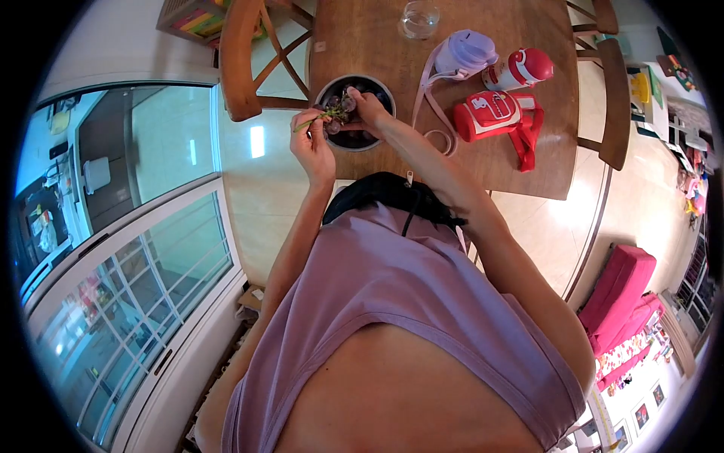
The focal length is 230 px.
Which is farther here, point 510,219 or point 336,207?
point 510,219

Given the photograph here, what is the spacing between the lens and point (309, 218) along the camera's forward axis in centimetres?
35.3

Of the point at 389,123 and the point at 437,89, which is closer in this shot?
the point at 389,123

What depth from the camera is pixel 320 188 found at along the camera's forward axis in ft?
1.140

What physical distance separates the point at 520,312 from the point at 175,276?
8.531 ft

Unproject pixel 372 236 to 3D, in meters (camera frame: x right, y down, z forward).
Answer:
(0.004, 0.012, 0.347)

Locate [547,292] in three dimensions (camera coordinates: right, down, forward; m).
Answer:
(0.179, 0.064, 0.177)

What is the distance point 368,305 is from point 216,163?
156.1 cm

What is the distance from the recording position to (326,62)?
1.538ft

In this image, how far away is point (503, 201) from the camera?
1220mm

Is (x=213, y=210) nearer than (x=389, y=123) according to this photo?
No

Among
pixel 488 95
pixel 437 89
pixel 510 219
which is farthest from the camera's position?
pixel 510 219

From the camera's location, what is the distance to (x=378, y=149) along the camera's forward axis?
0.551m

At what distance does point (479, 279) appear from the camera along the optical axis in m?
0.214

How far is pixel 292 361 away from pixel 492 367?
0.558ft

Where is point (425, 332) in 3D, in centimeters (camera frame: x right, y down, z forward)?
(5.0, 9.4, 19.2)

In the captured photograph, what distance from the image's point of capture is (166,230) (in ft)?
3.651

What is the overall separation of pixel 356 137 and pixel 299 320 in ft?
1.398

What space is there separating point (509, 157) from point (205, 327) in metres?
1.693

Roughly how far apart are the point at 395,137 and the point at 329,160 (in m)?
0.115

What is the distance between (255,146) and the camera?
291.1 cm

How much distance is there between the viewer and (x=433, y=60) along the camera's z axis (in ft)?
1.362

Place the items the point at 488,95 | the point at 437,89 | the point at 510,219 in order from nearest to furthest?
the point at 488,95, the point at 437,89, the point at 510,219
